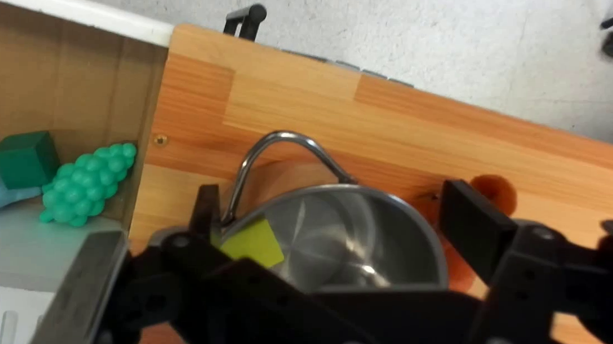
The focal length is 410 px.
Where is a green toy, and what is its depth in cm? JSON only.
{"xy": [83, 186], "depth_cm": 28.8}
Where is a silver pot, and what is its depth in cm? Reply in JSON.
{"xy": [358, 239], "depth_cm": 22.0}
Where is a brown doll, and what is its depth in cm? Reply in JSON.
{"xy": [491, 184], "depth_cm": 21.6}
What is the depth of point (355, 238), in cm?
22.0
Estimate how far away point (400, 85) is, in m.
0.235
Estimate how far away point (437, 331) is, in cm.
8.3
